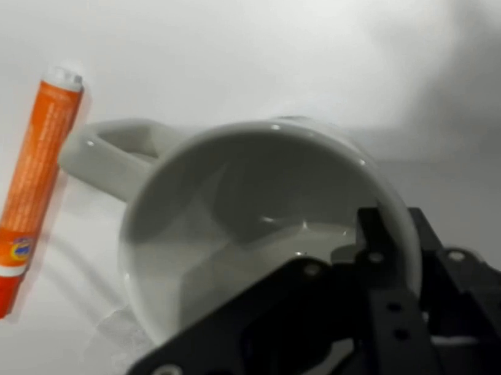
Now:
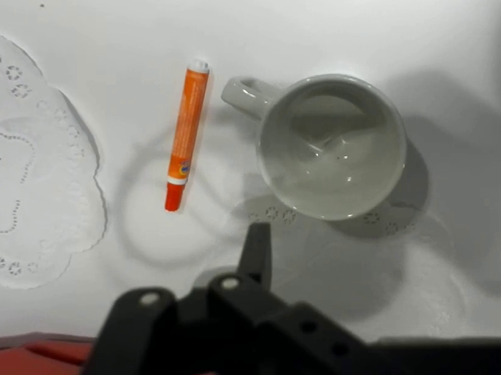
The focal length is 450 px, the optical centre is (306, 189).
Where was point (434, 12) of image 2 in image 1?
[454, 39]
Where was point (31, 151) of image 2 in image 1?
out of view
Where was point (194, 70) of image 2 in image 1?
[54, 85]
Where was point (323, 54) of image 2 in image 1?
[276, 83]
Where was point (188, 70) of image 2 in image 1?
[43, 82]
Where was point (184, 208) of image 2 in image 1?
[20, 313]
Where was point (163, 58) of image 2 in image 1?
[2, 60]
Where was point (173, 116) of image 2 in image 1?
[13, 159]
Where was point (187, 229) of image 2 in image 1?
[23, 351]
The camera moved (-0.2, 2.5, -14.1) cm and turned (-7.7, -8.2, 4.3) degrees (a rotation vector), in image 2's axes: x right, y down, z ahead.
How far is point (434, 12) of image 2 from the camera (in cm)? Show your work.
Same point in image 1: (454, 39)
Lens distortion: small
Without the rotation = (454, 39) rotated by (7.7, 8.2, -4.3) degrees = (525, -59)
Parallax in x = 525 - 434 = 91 px
Pixels from centre = 525 - 306 = 219 px
Depth = (focal length * move right - pixels from centre * move ahead) / parallax = (450 * (-0.2) - 219 * (-14.1)) / 91 = (-90 - (-3087.9)) / 91 = 2997.9 / 91 = 32.9 cm
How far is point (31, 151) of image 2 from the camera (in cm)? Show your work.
Same point in image 1: out of view, so can't triangulate
Depth ≈ 39.7 cm
